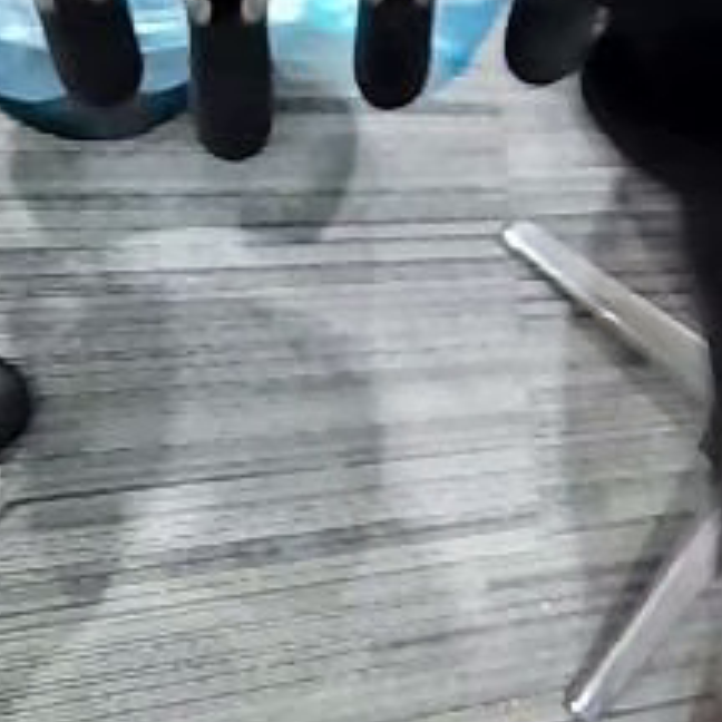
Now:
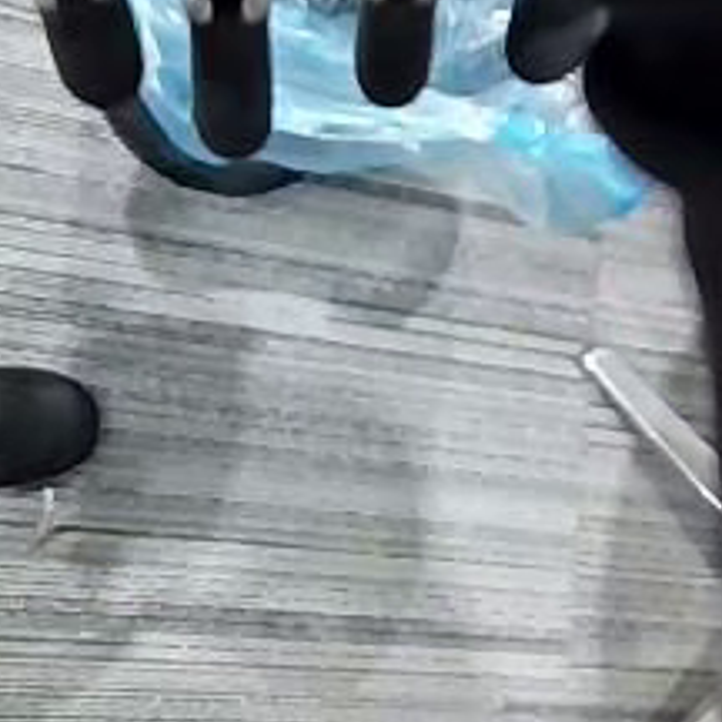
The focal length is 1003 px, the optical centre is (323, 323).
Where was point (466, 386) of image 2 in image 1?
[394, 285]
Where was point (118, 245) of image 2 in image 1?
[11, 211]
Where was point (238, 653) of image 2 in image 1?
[217, 587]
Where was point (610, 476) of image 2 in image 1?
[551, 346]
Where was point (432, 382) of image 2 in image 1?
[360, 288]
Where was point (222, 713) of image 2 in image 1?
[212, 648]
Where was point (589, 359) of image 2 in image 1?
[511, 235]
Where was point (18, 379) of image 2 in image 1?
out of view
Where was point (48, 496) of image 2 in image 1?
out of view
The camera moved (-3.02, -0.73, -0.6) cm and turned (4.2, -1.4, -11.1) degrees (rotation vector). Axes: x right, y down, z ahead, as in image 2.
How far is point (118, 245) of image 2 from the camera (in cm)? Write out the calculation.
In image 1: (11, 211)
Lens distortion: small
Without the rotation = (11, 211) rotated by (-4.2, 1.4, 11.1) degrees = (60, 230)
Parallax in x = 60 - 118 = -58 px
Pixels from centre = 60 - 323 = -263 px
Depth = (focal length * move right - pixels from centre * move ahead) / parallax = (1003 * (-3.02) - (-263) * (-0.6)) / (-58) = (-3029.06 - 157.8) / (-58) = -3186.86 / (-58) = 54.9 cm
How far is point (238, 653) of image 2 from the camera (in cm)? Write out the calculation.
In image 1: (217, 587)
Lens distortion: small
Without the rotation = (217, 587) rotated by (-4.2, 1.4, 11.1) degrees = (183, 642)
Parallax in x = 183 - 238 = -55 px
Pixels from centre = 183 - 323 = -140 px
Depth = (focal length * move right - pixels from centre * move ahead) / parallax = (1003 * (-3.02) - (-140) * (-0.6)) / (-55) = (-3029.06 - 84) / (-55) = -3113.06 / (-55) = 56.6 cm
